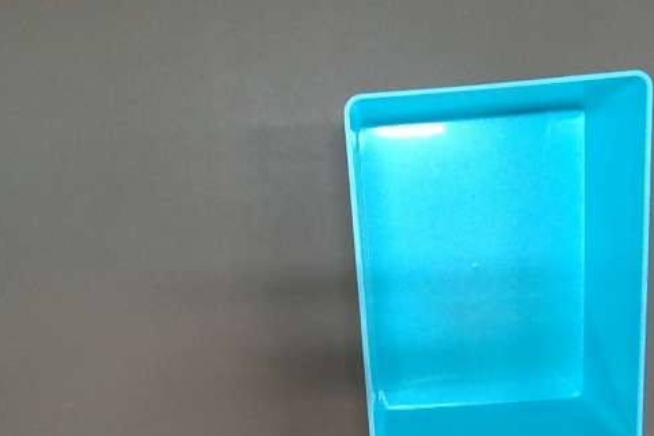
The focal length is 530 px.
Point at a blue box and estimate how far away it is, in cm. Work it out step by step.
Pixel: (499, 196)
Edge pixels: (359, 282), (647, 259)
Size in pixels = sqrt((647 - 359)**2 + (282 - 259)**2) = 289 px
Physical size ~ 26.0 cm
Distance from the camera = focal length * physical size / size in pixels = 530 * 26.0 / 289 = 47.7 cm
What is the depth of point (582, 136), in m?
0.508
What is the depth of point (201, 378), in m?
0.560
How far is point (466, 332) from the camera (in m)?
0.548
